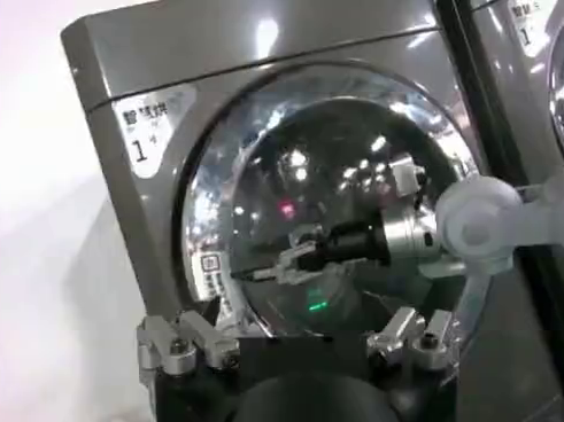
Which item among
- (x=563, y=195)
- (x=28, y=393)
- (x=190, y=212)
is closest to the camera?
(x=563, y=195)

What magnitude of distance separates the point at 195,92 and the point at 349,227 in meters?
0.320

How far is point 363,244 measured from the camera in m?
0.434

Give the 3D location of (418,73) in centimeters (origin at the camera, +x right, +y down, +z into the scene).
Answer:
(25.5, -25.6, 71.0)

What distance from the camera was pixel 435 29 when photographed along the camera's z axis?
0.733m

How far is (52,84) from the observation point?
130.6 cm

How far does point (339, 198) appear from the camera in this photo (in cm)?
64.5

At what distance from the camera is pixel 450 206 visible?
0.402 meters

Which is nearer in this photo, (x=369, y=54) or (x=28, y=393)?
(x=369, y=54)

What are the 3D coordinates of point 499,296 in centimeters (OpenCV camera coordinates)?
(42.6, 16.8, 74.7)

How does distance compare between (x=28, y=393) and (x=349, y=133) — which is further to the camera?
(x=28, y=393)

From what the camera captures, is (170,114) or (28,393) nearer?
(170,114)

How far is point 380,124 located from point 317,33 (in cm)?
19.0

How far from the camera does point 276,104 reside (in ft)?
1.971

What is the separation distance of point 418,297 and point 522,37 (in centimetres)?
57.7

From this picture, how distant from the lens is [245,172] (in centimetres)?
59.8

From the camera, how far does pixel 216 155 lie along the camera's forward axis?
578 millimetres

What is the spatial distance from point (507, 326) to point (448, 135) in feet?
1.292

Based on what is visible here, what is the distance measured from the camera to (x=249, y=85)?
0.599m

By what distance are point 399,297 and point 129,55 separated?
59.0cm

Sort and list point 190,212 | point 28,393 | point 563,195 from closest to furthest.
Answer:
point 563,195
point 190,212
point 28,393

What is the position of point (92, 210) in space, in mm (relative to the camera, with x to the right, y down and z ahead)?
(-659, -2, 1299)

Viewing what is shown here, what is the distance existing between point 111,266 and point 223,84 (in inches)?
37.33
